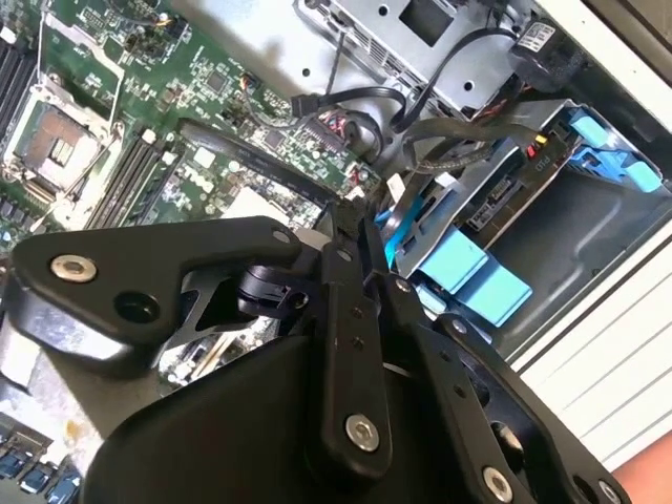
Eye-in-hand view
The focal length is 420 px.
| the point at (101, 396) vs the disk @ (504, 193) nearer | the point at (101, 396) |
| the point at (541, 246) vs the point at (159, 143) nearer | the point at (541, 246) |
| the point at (147, 118) vs the point at (470, 313) nearer | the point at (470, 313) |
| the point at (75, 70) depth value | 0.311m |
| range the disk @ (504, 193) to the point at (470, 313) | 0.062m |
